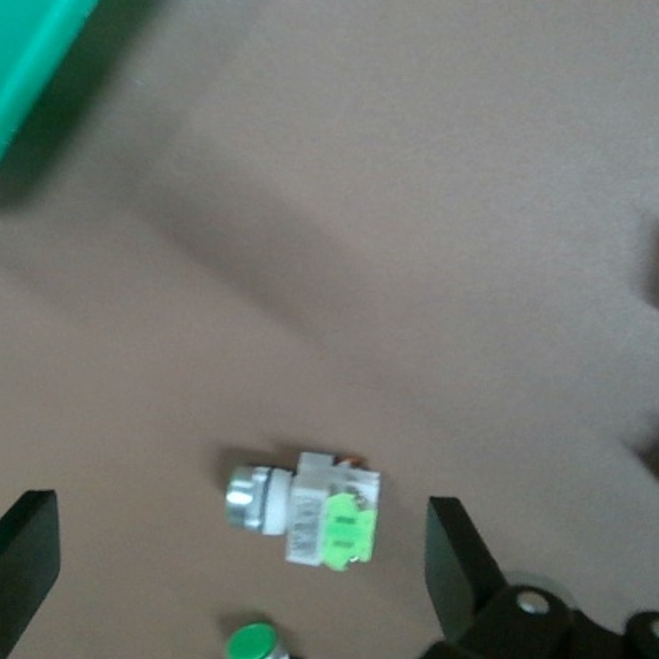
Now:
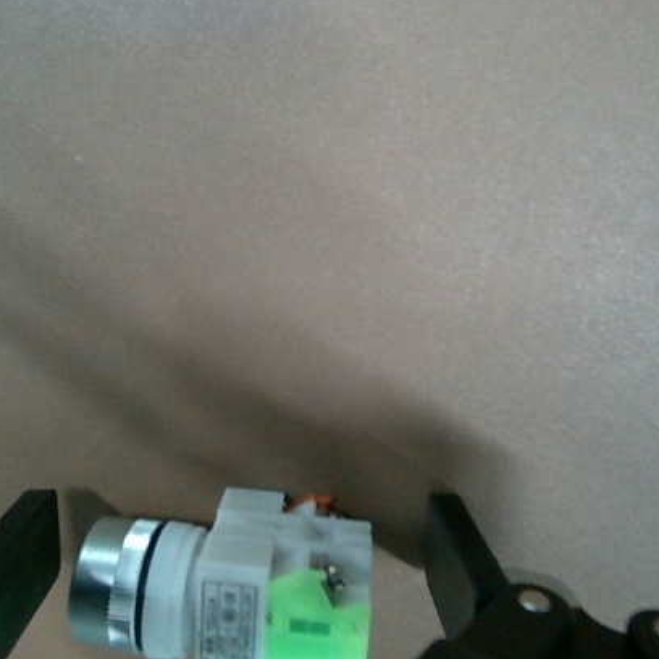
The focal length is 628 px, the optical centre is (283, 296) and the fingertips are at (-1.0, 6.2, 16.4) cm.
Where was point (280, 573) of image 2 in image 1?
[332, 494]
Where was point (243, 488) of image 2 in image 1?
[312, 452]
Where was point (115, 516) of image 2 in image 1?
[246, 464]
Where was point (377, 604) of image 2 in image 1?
[380, 514]
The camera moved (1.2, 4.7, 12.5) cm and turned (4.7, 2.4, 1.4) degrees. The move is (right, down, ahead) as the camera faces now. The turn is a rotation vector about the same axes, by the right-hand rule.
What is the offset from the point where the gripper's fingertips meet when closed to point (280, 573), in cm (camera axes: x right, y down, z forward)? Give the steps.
Same point in image 1: (332, 494)
Lens distortion: small
Corrected for the turn = (332, 494) rotated by (-4.7, -2.4, -1.4) degrees = (312, 551)
Shift in x = 312 - 280 = 32 px
Pixels from centre = 312 - 283 = 29 px
Depth = (focal length · move right - pixels from centre · move ahead) / shift = (628 · 1.2 - 29 · 12.5) / 32 = (753.6 - 362.5) / 32 = 391.1 / 32 = 12.2 cm
Right of the camera = (x - centre x) · depth / focal length = (280 - 283) · 12.2 / 628 = -0.1 cm
Down from the camera = (y - centre y) · depth / focal length = (573 - 296) · 12.2 / 628 = 5.4 cm
From the fingertips = (right, down, depth) - fingertips = (-0.1, 5.4, 12.2) - (-1.0, 6.2, 16.4) = (0.9, -0.8, -4.2) cm
Between the fingers? maybe
